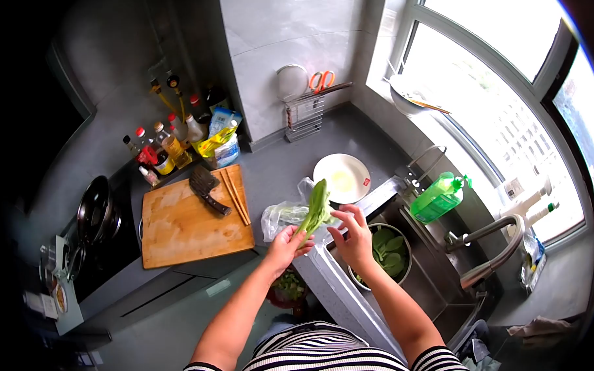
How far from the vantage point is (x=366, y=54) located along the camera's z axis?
2.069ft

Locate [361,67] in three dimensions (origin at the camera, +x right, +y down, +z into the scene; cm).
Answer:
(25.8, -48.6, 69.4)

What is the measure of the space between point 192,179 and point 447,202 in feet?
2.993

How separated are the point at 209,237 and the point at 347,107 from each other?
84.0cm

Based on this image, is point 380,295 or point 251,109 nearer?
point 380,295

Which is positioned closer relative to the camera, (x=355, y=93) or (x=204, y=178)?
(x=204, y=178)

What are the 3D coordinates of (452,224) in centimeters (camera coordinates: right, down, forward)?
(60.3, 14.9, 60.1)

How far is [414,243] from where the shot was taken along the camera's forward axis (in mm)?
719

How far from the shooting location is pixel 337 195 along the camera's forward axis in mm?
744

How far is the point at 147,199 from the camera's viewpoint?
2.292 feet

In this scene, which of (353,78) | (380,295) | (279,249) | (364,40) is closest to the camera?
(380,295)

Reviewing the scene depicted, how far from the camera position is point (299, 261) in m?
0.603

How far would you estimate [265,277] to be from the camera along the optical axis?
0.374m

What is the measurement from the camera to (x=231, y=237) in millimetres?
617

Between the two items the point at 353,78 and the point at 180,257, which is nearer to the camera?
the point at 180,257

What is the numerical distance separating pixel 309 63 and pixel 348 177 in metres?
0.434

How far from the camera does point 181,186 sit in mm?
716

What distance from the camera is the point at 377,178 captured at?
2.436ft

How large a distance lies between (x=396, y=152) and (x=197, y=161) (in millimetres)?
852

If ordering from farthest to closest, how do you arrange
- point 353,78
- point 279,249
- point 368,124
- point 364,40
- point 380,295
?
1. point 368,124
2. point 353,78
3. point 364,40
4. point 279,249
5. point 380,295

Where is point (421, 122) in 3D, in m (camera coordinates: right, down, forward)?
(0.467, -0.244, 0.631)

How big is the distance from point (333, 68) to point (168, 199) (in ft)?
2.717

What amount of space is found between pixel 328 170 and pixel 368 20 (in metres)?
0.591
